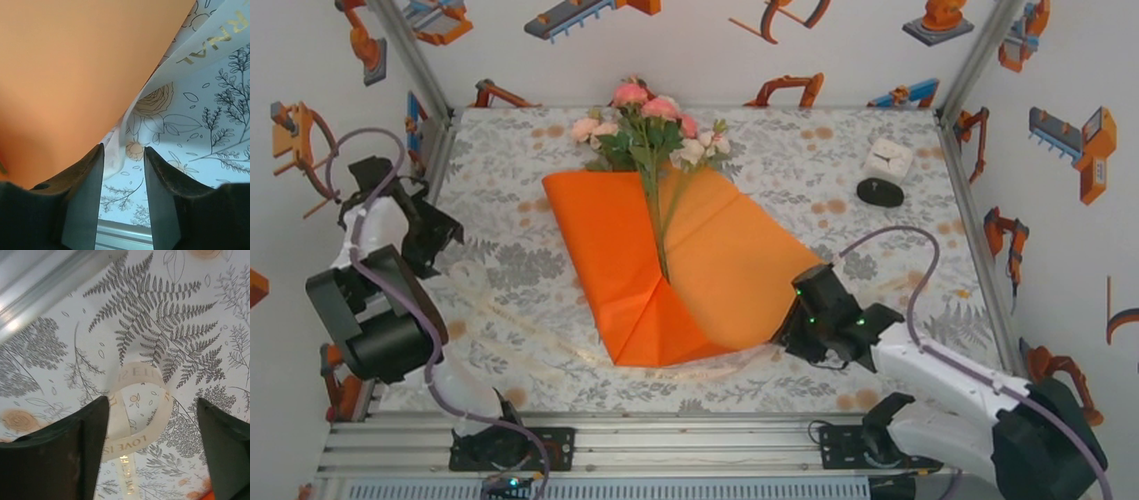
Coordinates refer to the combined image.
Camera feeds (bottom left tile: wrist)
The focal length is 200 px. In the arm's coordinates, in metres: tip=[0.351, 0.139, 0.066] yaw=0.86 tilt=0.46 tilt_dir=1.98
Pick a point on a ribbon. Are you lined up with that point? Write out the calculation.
Ribbon: pixel (137, 373)
Spot straight below the gripper: (145, 382)
Error right in the picture ≈ -0.005 m
Error up in the picture ≈ 0.005 m
Picture right, in the arm's axes = (cos(yaw), sin(yaw)) = (cos(0.86), sin(0.86)) = (0.652, 0.758)
Picture up, in the arm's axes = (-sin(yaw), cos(yaw)) = (-0.758, 0.652)
Move = error right * picture right + error up * picture up = -0.005 * (0.652, 0.758) + 0.005 * (-0.758, 0.652) = (-0.007, -0.001) m
New position = tip + move = (0.351, 0.139) + (-0.007, -0.001) = (0.344, 0.138) m
Distance to move = sqrt((-0.007)^2 + (-0.001)^2) = 0.007 m
Lined up (within 0.02 m)? 0.007 < 0.02, so yes
